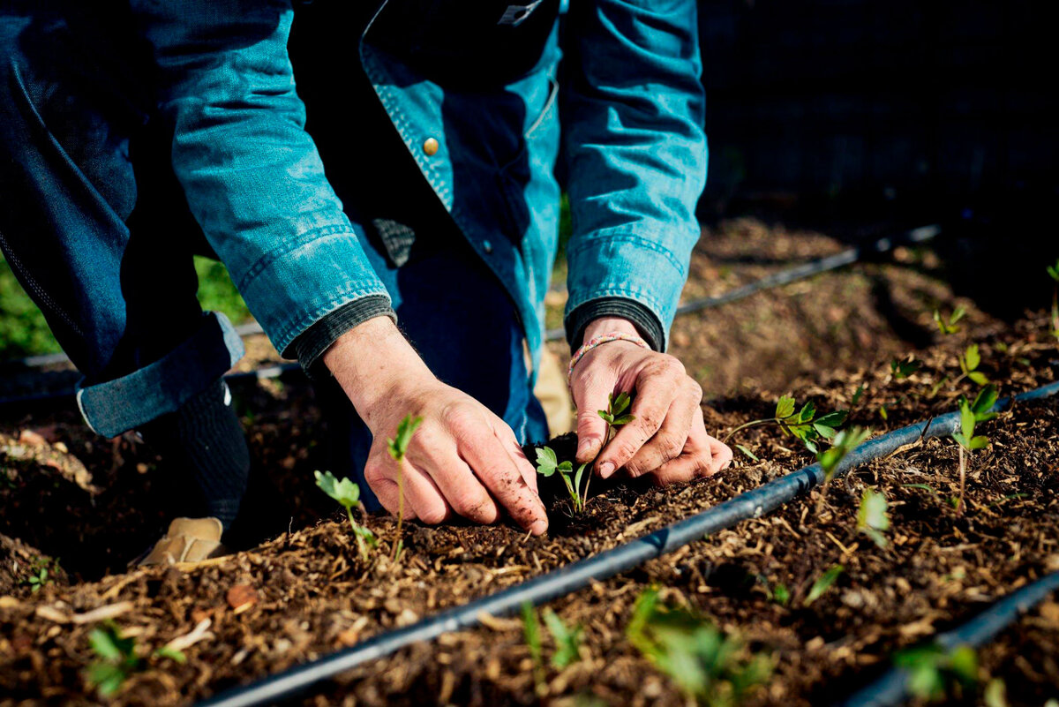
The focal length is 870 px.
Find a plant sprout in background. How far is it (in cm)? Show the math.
Pixel: (399, 457)
Endpoints: (395, 561), (406, 415)
Span in the image = √((406 - 395)² + (561 - 415)²) = 146 px
Real span ≈ 10.4 cm
Distance = focal length · real span / span in the image = 870 · 10.4 / 146 = 62.0 cm
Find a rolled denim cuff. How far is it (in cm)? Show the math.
Pixel: (162, 380)
Endpoints: (88, 423), (238, 335)
Span in the image = √((238 - 88)² + (423 - 335)²) = 174 px
Real span ≈ 17.3 cm
Distance = focal length · real span / span in the image = 870 · 17.3 / 174 = 86.5 cm
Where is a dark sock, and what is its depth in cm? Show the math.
Pixel: (205, 455)
Endpoints: (191, 398), (226, 530)
Span in the image = √((226 - 191)² + (530 - 398)²) = 137 px
Real span ≈ 14.5 cm
Distance = focal length · real span / span in the image = 870 · 14.5 / 137 = 92.1 cm
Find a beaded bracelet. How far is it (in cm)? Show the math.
Pixel: (603, 341)
Endpoints: (570, 359), (639, 336)
Span in the image = √((639 - 570)² + (359 - 336)²) = 73 px
Real span ≈ 6.9 cm
Distance = focal length · real span / span in the image = 870 · 6.9 / 73 = 82.2 cm
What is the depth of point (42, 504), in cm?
103.9
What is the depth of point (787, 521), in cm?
67.2
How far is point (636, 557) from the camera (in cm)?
61.6
